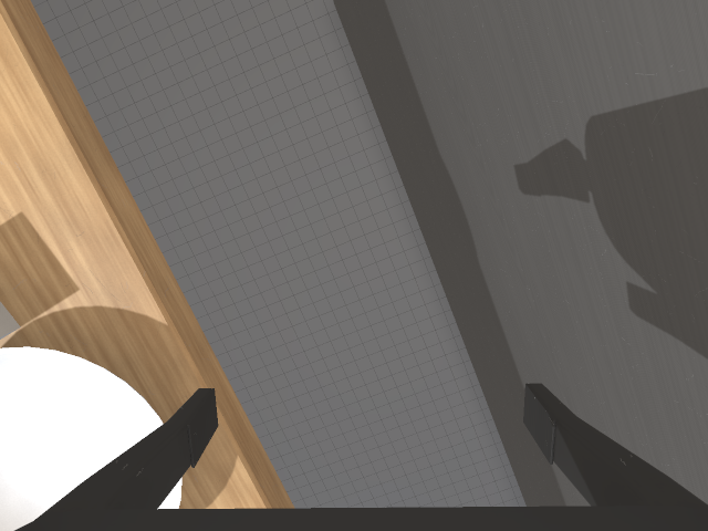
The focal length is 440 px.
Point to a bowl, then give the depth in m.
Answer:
[62,428], 0.248 m

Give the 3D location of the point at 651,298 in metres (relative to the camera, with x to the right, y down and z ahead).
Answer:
(0.101, 0.011, 0.150)

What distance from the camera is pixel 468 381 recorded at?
3.561 feet

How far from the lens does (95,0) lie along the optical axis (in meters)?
0.900

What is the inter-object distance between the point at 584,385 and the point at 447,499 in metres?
1.060

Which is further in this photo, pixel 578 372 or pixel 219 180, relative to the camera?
pixel 219 180

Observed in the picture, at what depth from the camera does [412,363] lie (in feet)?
3.531

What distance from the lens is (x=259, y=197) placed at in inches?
38.90

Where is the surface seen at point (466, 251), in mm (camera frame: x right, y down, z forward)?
(125, -15, 493)

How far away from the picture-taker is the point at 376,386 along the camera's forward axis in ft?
3.579

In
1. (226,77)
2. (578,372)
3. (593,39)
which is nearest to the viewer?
(593,39)

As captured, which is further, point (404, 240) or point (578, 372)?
point (404, 240)

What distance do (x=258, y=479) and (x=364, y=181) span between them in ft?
2.573

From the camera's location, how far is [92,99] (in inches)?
37.16

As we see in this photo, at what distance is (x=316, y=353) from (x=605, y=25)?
1006 millimetres

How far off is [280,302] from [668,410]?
0.923 meters

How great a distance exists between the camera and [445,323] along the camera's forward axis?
3.452 ft

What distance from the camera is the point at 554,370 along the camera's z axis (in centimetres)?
31.5
